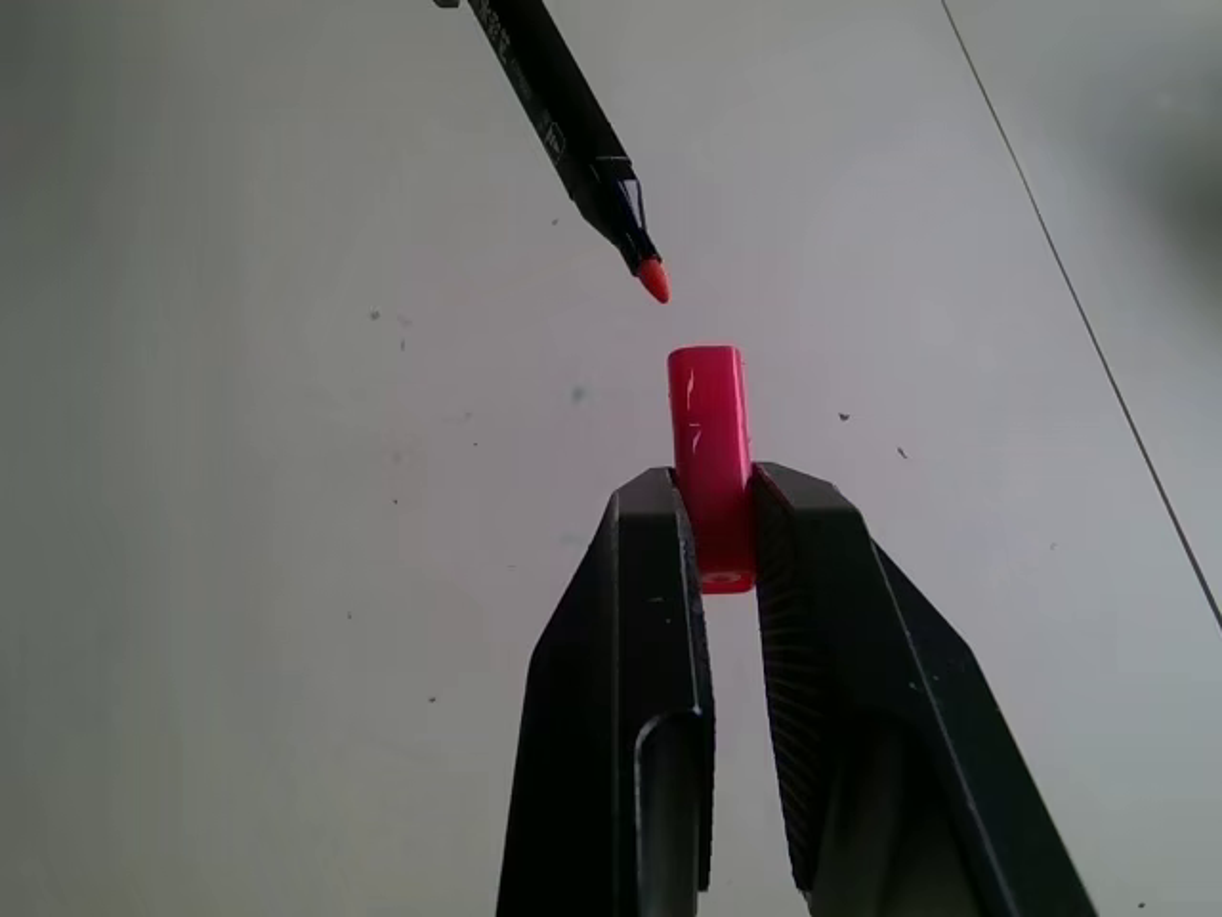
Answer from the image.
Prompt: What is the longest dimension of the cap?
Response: 1.3 inches

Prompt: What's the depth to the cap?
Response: 4.0 inches

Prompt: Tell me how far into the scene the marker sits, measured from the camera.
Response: 4.6 inches

